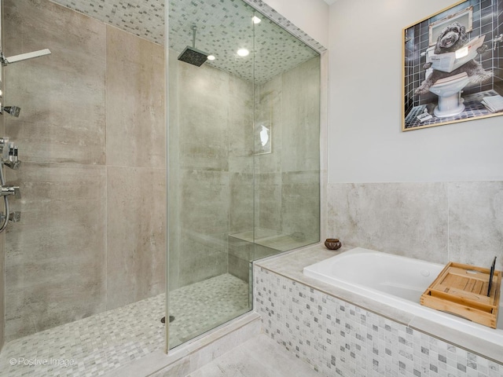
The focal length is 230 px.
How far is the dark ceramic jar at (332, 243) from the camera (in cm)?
214.5
